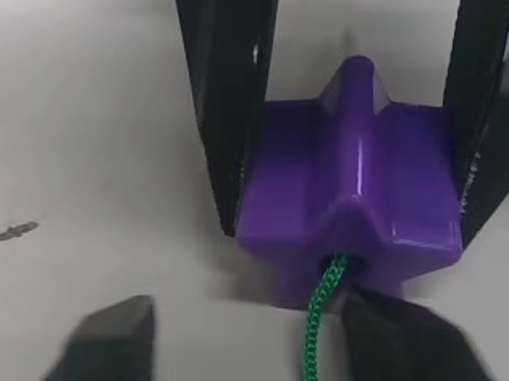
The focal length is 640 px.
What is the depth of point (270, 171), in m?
0.099
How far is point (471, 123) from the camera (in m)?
0.091
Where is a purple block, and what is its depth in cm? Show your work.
Pixel: (348, 176)
Endpoints: (244, 190), (450, 168)
Apparent size = sqrt((450 - 244)^2 + (190 - 168)^2) = 207 px
Actual size: about 3.1 cm
Distance from the camera = focal length * actual size / apparent size = 640 * 3.1 / 207 = 9.6 cm
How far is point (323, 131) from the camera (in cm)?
10.0
